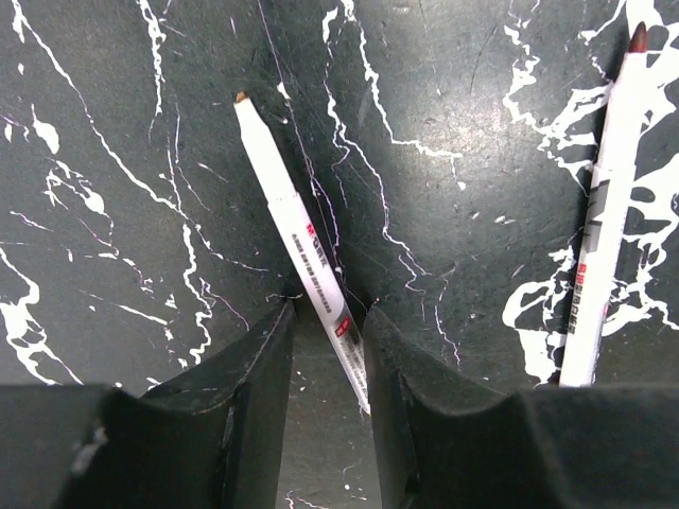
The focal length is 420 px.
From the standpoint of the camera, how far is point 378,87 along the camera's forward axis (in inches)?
4.39

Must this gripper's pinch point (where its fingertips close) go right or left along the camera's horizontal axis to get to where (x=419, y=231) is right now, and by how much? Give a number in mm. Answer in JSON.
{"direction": "right", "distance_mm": 30}

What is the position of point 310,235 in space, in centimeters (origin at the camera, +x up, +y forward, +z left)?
(0.6, 12.7, 0.7)

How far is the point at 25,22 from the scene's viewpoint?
4.10 inches

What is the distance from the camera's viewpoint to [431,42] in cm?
10.6

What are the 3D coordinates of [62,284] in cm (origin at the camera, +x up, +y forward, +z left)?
(-1.0, 14.4, 9.4)

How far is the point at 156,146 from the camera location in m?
0.12

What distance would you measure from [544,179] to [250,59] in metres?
0.09

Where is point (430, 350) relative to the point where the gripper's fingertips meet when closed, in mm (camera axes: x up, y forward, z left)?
(-17, 10, -39)

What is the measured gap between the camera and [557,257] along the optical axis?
138mm

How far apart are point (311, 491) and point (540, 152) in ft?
0.61

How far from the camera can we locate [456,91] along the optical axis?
0.367 feet

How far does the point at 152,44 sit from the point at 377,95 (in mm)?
60

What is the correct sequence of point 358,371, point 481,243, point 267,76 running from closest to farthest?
point 267,76, point 481,243, point 358,371

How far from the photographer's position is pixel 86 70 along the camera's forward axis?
109 millimetres

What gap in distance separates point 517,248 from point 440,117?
0.170 ft

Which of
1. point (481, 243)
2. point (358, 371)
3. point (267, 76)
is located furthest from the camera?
point (358, 371)

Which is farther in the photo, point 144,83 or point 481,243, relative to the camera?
point 481,243

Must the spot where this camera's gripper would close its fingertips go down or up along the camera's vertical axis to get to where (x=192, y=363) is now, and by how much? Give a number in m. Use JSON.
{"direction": "down", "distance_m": 0.023}

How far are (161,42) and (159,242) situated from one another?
6.0 centimetres

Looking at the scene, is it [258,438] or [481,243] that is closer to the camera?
[258,438]

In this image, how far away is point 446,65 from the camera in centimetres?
10.9

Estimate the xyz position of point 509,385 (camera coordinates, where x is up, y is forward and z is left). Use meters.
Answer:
(-0.052, 0.168, -0.072)

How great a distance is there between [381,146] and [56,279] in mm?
119

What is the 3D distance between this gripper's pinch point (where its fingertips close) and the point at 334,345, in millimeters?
13

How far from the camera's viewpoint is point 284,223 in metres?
0.12

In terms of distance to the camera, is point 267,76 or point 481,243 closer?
point 267,76
